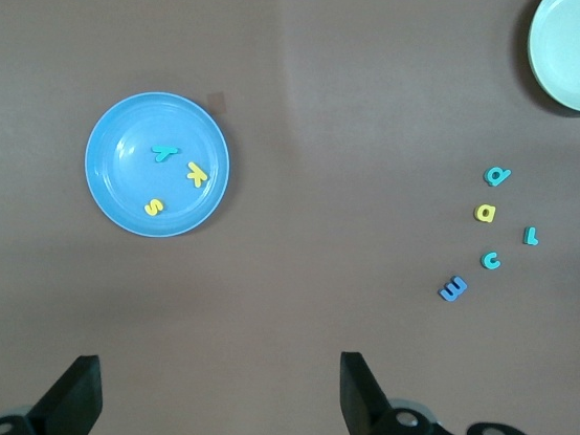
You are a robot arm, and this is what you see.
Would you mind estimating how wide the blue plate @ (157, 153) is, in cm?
The blue plate @ (157, 153): about 19.7 cm.
